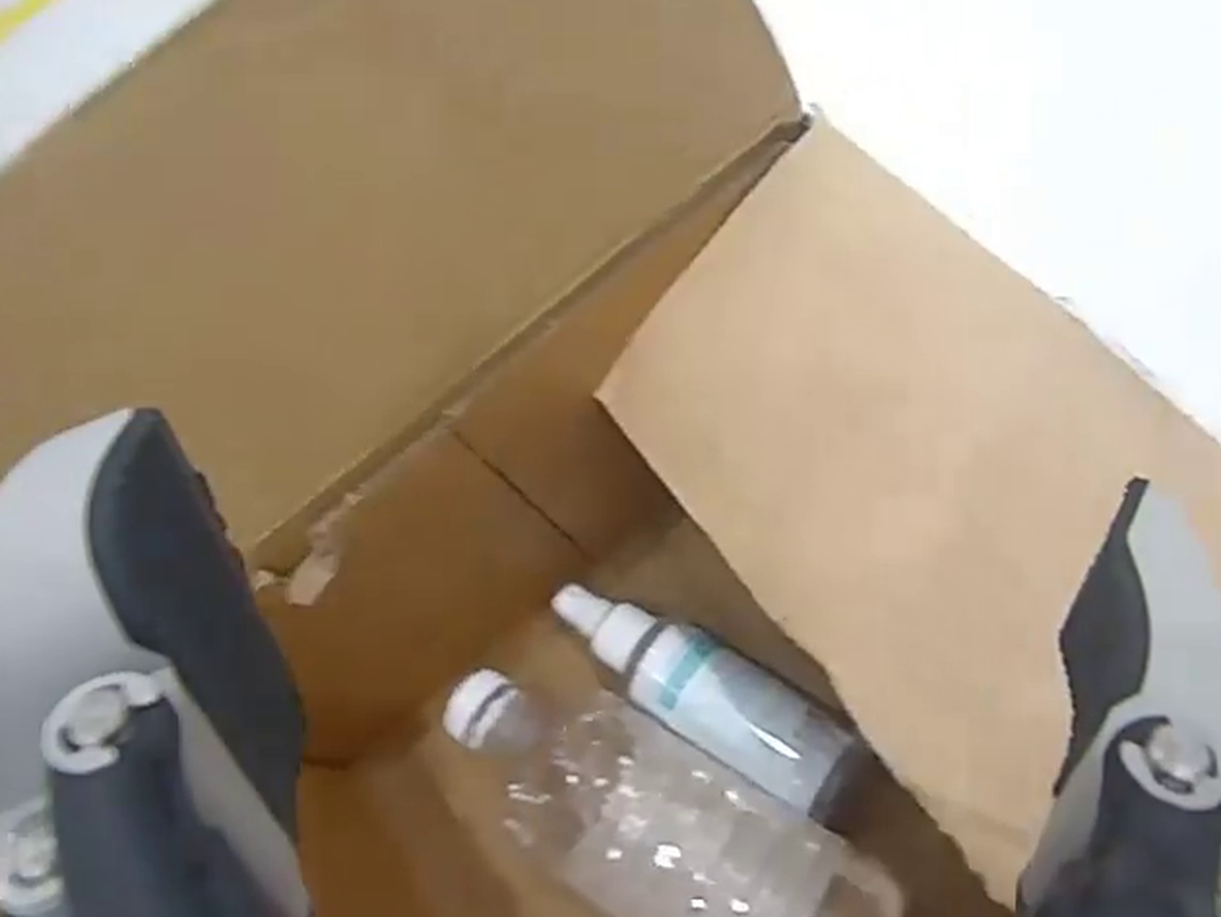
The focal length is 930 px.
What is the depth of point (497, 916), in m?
0.376
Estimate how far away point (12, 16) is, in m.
1.865
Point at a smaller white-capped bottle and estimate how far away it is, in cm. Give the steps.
Position in the image: (718, 698)
Edge pixels: (556, 595), (850, 786)
Apparent size = √((850 - 556)² + (786 - 595)²) = 351 px
Physical size ≈ 14.0 cm
Distance from the camera = focal length × physical size / apparent size = 930 × 14.0 / 351 = 37.1 cm
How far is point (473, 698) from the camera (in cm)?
38.0
